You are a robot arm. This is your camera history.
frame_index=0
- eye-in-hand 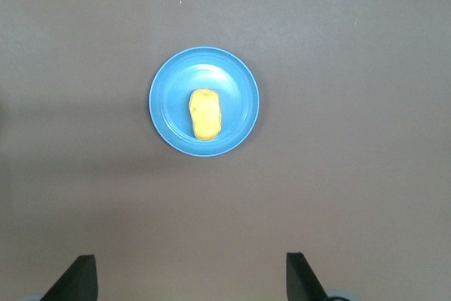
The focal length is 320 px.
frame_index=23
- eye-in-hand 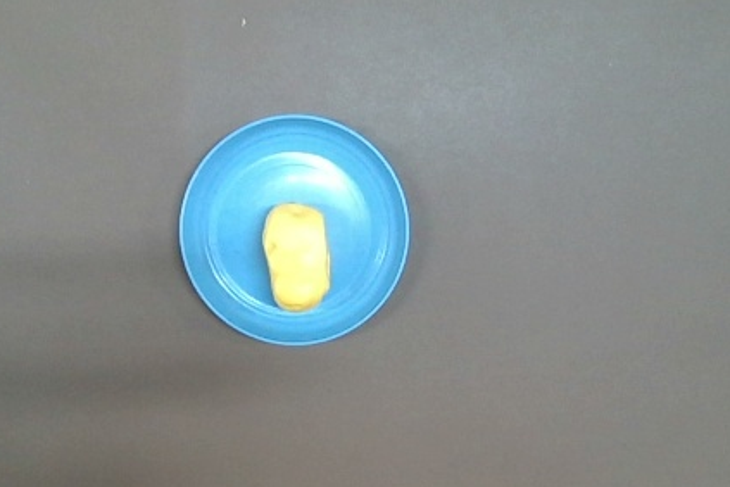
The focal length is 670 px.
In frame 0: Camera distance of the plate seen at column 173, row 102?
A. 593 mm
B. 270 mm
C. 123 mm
A
